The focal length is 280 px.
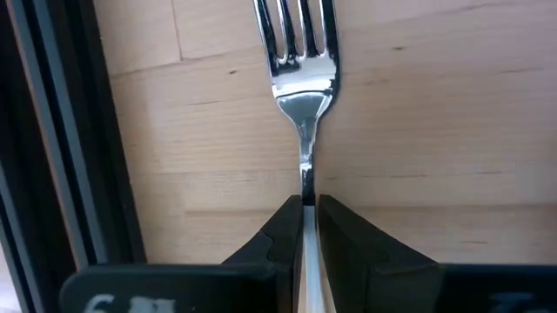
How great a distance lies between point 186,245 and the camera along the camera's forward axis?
0.414ft

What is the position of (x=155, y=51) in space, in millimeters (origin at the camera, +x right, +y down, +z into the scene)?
(-50, -43, 112)

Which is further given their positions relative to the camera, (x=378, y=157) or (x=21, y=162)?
(x=21, y=162)

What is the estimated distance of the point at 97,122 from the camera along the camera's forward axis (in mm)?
120

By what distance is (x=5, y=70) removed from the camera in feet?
0.44

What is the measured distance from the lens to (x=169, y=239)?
129mm

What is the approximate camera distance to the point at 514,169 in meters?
0.09

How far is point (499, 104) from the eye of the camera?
0.275ft

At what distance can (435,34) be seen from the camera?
0.09 m

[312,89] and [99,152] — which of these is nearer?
[312,89]

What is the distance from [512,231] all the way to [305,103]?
78mm

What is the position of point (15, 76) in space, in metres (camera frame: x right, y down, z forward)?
(-0.130, -0.040, 0.136)

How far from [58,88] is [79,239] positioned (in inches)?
2.63

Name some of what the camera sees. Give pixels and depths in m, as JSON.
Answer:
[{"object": "dark frame rail", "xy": [52, 130], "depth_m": 0.116}]

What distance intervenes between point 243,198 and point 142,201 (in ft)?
0.17

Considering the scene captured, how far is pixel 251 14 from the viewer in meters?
0.10

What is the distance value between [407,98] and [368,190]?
0.03 meters

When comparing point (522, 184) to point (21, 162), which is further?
point (21, 162)
